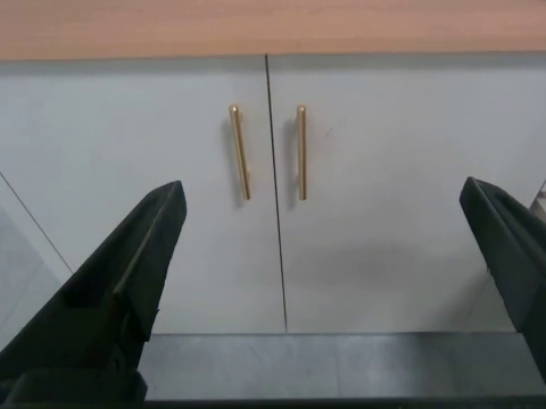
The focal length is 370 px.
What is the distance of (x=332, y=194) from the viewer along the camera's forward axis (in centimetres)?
57.6

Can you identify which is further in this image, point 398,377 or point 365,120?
point 398,377

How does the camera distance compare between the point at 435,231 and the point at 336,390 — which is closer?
the point at 435,231

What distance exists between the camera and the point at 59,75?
45.4 cm

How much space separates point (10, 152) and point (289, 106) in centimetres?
39.3

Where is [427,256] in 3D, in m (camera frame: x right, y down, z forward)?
(0.288, 0.096, 0.677)

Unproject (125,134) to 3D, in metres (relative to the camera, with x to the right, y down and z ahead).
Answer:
(-0.195, -0.093, 0.510)

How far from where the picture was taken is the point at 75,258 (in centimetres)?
70.1

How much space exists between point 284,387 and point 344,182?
2.014 feet

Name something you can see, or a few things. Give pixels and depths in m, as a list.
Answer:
- cabinet doors [275, 170]: 0.550 m

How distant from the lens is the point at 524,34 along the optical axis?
0.39m

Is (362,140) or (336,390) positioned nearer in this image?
(362,140)

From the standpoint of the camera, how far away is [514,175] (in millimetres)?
539

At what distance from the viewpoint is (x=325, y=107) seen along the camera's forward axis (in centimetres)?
46.7

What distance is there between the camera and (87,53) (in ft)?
1.40

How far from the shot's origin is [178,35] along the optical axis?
41.6 cm

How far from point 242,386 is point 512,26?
90.8 cm

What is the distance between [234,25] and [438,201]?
0.40 m
